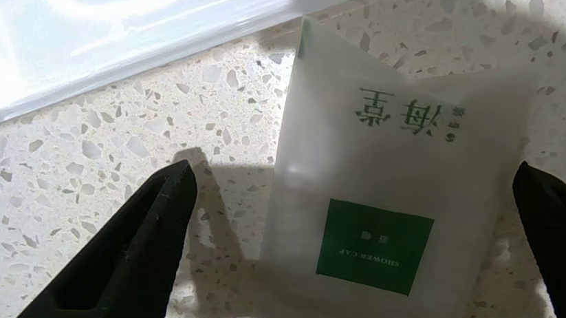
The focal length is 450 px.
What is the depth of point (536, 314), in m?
0.153
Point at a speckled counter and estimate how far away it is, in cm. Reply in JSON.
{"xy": [17, 224], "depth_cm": 14.5}
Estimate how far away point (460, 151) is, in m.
0.124
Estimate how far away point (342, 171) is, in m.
0.127
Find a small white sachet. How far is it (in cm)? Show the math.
Pixel: (388, 210)
Edge pixels: (275, 166), (495, 217)
Size in pixels = sqrt((495 - 275)^2 + (217 - 166)^2) = 226 px
Real size ≈ 6.8 cm
Distance from the camera = focal length * real size / size in pixels = 450 * 6.8 / 226 = 13.5 cm
